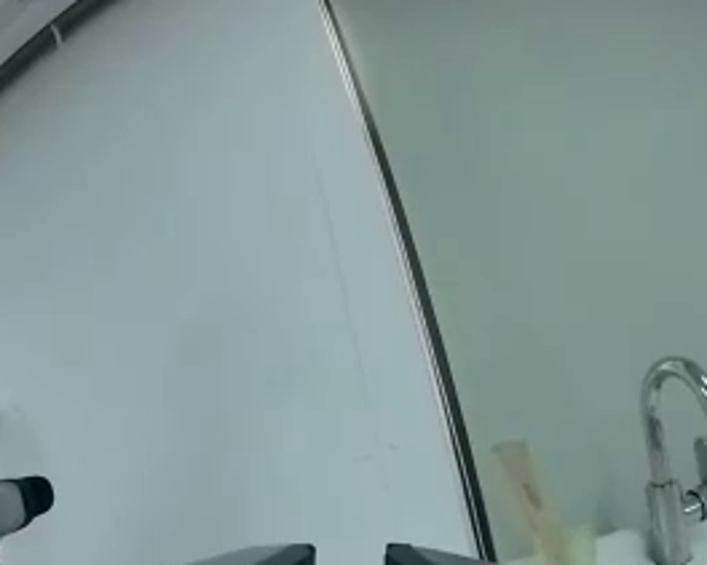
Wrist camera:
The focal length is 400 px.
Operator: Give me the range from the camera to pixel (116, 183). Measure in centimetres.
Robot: 90.7 cm.
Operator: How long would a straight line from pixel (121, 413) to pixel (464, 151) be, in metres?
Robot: 0.889 m.
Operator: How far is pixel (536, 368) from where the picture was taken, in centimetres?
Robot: 68.4 cm.
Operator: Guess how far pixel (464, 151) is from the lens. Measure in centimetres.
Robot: 87.4 cm.
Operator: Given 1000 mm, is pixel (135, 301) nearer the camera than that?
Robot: Yes.
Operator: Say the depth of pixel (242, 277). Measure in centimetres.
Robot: 70.8 cm.
